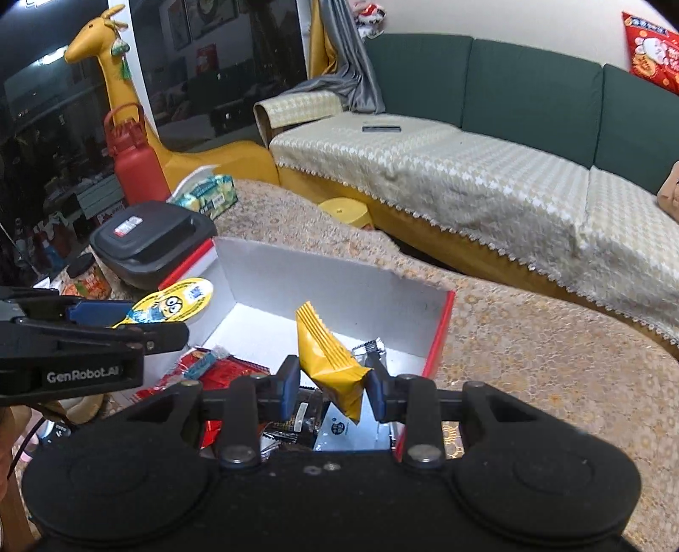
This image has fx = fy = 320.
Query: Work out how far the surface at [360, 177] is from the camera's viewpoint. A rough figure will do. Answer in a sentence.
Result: The distance between the lens and the surface at [360, 177] is 106 cm.
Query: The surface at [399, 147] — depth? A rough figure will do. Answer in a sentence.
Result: From the lens, the surface at [399, 147] is about 101 cm away.
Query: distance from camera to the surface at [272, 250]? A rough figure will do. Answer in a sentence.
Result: The z-distance from the camera to the surface at [272, 250] is 32 cm.
